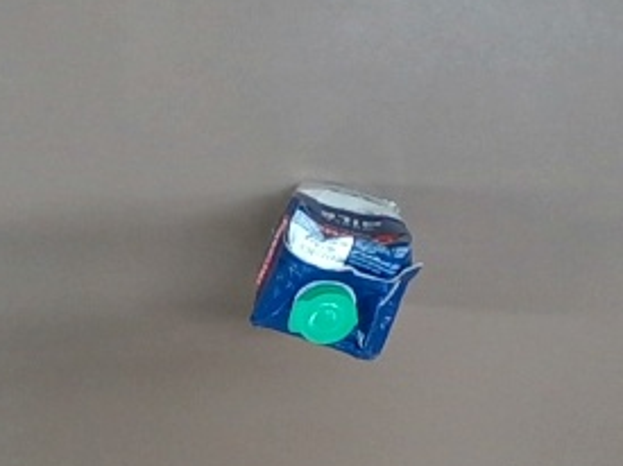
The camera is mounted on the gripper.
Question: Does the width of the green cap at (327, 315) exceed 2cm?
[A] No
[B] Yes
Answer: B

